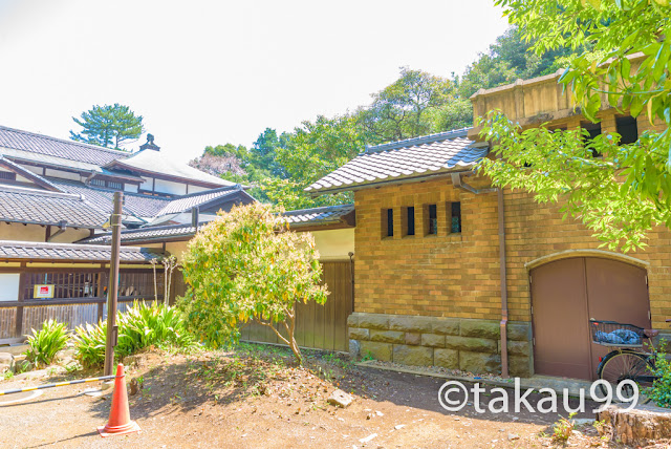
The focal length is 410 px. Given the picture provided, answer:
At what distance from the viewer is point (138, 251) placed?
13992 mm

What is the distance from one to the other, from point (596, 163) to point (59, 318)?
43.3 ft

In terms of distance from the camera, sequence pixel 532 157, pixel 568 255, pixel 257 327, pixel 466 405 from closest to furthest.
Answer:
pixel 532 157 → pixel 466 405 → pixel 568 255 → pixel 257 327

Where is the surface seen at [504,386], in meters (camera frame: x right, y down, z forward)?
(2.85, 2.73, 6.90)

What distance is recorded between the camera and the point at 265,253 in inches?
268

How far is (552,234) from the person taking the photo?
287 inches

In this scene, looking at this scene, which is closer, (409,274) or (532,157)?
(532,157)

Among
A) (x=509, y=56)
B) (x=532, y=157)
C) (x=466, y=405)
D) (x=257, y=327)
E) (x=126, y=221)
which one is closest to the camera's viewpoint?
(x=532, y=157)

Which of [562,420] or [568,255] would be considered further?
[568,255]

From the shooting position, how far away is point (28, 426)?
5375 millimetres

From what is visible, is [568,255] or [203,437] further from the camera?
[568,255]

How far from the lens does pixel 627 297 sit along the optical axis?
6.77 metres

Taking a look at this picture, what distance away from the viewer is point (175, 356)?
812cm

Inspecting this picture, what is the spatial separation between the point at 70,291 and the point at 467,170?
454 inches

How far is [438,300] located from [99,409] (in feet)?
20.1

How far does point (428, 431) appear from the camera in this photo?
504cm

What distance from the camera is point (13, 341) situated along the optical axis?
34.6ft

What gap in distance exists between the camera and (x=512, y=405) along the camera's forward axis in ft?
19.6

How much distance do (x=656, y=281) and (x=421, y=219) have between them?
4.05 metres

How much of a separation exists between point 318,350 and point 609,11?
8897 mm

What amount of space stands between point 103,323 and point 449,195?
24.9 feet

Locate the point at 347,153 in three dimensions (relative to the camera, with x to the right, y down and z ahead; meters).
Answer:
(0.64, -3.76, 21.78)

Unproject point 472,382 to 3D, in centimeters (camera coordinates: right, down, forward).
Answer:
(241, 277, 721)
